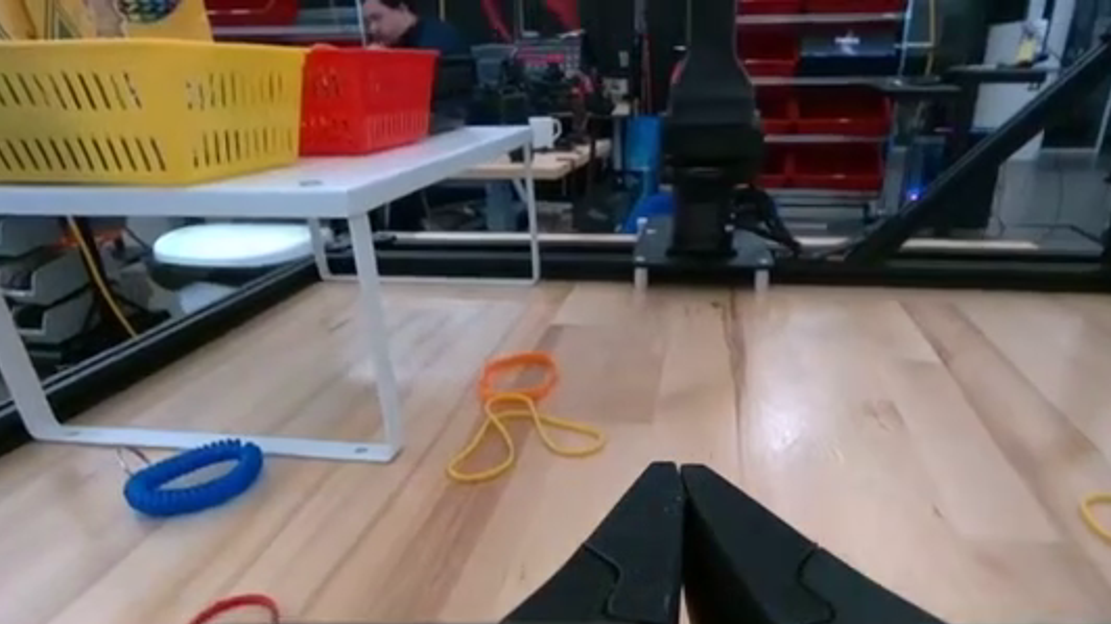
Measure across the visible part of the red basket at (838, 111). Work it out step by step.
True span ≈ 49.0 cm
Edges: (797, 109), (891, 113)
Span in pixels = √((891 − 797)² + (113 − 109)²) = 94 px
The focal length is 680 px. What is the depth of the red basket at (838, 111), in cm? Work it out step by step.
Depth = focal length × true span / span in pixels = 680 × 49.0 / 94 = 354.5 cm
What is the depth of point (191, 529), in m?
0.297
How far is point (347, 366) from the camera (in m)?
0.460
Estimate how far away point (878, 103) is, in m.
3.575
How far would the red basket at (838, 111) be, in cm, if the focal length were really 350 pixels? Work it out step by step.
Depth = focal length × true span / span in pixels = 350 × 49.0 / 94 = 182.4 cm
